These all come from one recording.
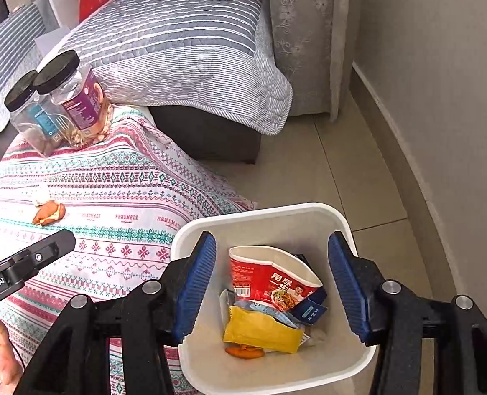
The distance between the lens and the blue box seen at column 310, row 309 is 391 mm.
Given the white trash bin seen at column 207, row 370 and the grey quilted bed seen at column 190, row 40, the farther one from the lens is the grey quilted bed.
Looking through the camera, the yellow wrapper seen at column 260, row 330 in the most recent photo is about 389 mm away.
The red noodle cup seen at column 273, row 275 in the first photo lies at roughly 389 mm from the camera.
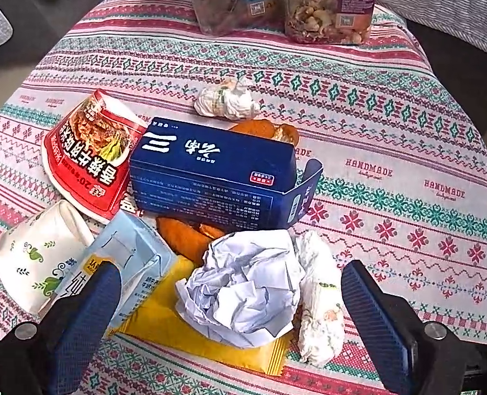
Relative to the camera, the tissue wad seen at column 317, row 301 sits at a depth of 189 mm.
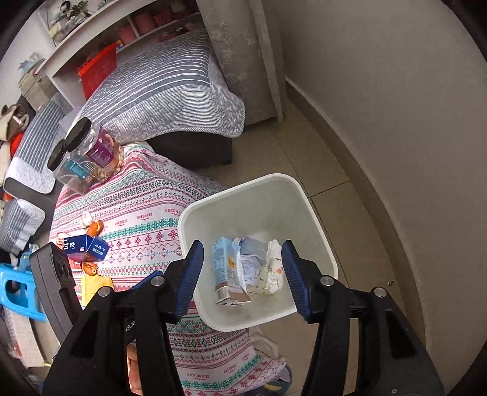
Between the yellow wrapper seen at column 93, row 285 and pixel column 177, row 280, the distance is 400 mm.
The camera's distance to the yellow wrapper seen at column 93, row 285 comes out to 284 mm.
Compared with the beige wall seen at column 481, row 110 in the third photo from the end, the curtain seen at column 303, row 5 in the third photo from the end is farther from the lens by 139 mm.
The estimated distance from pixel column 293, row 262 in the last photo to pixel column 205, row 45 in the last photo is 655 mm.
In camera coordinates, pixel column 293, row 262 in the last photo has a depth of 95 mm.
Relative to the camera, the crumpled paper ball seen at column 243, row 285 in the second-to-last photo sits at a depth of 148 mm.
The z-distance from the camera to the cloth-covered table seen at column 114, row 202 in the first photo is 355 mm.
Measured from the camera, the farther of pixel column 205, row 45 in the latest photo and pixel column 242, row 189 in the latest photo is pixel column 205, row 45 in the latest photo.
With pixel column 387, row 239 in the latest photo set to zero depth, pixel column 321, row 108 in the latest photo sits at 149 mm.
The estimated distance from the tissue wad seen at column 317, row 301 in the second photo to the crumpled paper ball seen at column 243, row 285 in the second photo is 65 mm.
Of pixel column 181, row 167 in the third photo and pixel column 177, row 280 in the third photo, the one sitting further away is pixel column 181, row 167 in the third photo.
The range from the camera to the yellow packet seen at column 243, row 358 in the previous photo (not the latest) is 207 mm.
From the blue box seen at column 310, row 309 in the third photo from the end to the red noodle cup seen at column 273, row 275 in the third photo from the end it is 91 mm.
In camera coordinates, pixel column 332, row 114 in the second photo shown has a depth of 279 mm.
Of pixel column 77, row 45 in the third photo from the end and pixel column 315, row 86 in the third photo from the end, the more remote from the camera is pixel column 315, row 86 in the third photo from the end.
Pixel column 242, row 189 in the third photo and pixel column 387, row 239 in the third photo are 470 mm apart.
